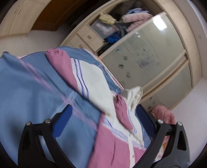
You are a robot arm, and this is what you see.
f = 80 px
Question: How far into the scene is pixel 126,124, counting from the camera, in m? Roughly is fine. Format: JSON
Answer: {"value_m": 0.32}

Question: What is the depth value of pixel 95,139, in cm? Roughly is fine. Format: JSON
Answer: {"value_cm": 18}

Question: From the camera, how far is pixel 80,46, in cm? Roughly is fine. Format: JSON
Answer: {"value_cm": 106}

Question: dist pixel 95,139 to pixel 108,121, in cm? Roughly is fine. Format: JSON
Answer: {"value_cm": 10}

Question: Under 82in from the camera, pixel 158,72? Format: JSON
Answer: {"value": true}

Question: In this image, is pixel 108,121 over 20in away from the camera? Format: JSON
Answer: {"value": false}

